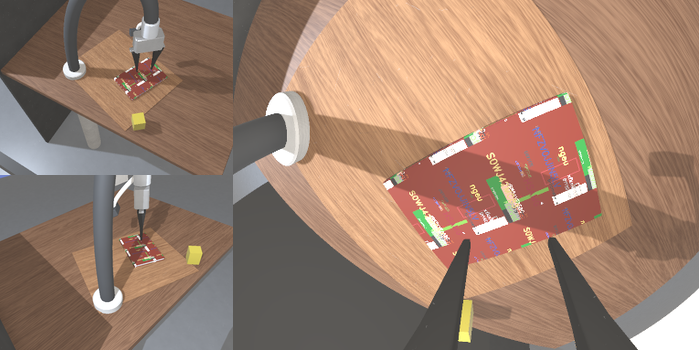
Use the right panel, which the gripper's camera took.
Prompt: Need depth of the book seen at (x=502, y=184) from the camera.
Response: 0.158 meters

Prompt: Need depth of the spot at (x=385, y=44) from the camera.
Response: 0.136 meters

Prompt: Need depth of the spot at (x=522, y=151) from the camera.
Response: 0.146 meters

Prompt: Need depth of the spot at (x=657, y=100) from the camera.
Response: 0.115 meters

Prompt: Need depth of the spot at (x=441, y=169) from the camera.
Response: 0.161 meters

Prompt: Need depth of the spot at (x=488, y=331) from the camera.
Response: 0.285 meters

